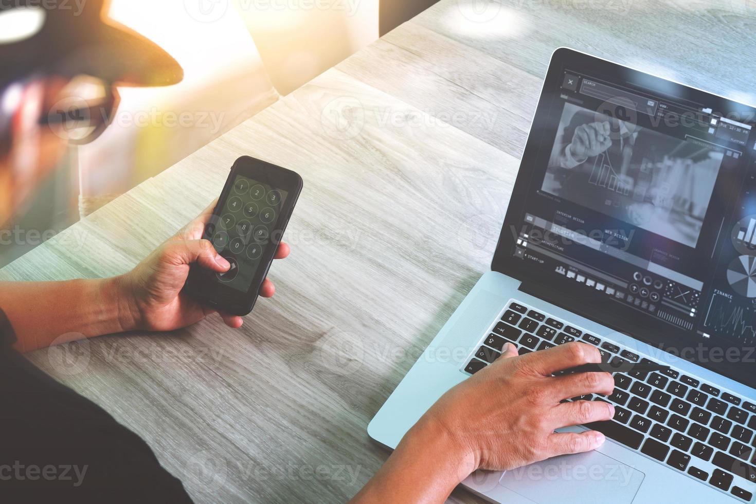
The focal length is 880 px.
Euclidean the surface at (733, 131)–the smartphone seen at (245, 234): 0.37 meters.
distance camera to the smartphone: 0.69 meters.
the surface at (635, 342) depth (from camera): 0.66 meters.
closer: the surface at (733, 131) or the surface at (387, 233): The surface at (733, 131).
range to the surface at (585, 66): 0.66 meters.
